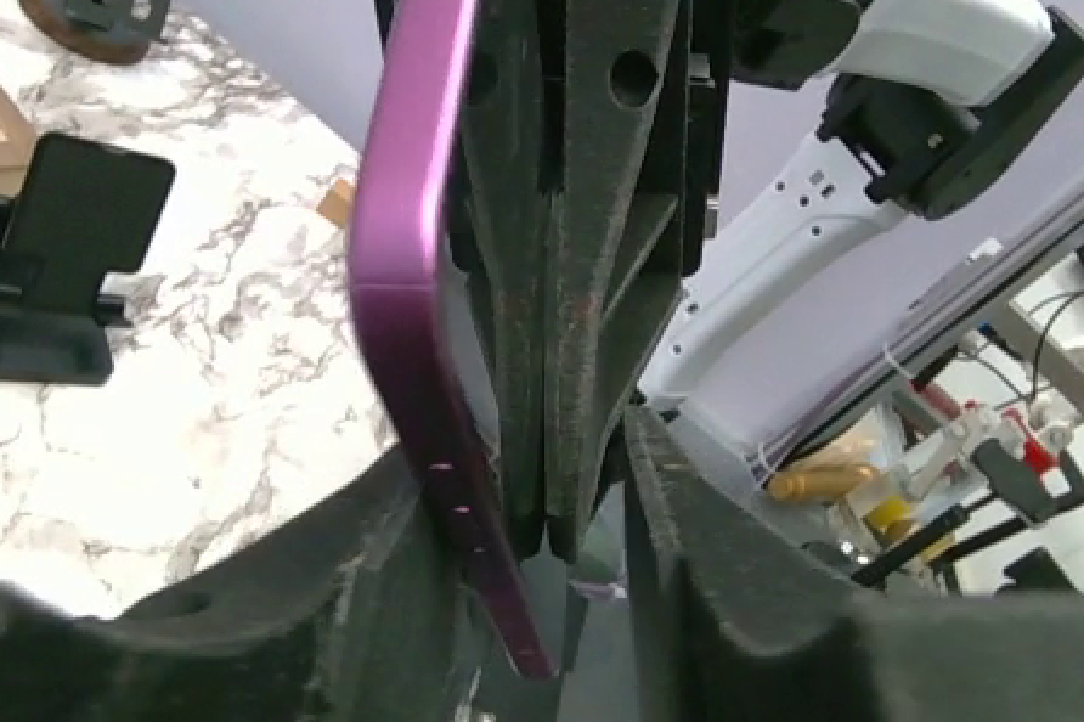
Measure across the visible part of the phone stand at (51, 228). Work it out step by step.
Actual size ≈ 12.9 cm
Endpoints: (3, 379), (80, 139)
Size in pixels = sqrt((80 - 3)^2 + (379 - 139)^2) = 252 px
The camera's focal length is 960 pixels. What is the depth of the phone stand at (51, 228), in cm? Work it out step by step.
Depth = focal length * actual size / size in pixels = 960 * 12.9 / 252 = 49.1 cm
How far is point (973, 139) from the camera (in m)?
0.482
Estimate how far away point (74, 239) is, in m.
0.476
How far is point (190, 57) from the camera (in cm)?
78.2
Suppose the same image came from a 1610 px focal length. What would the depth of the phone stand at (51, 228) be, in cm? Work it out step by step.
Depth = focal length * actual size / size in pixels = 1610 * 12.9 / 252 = 82.4 cm
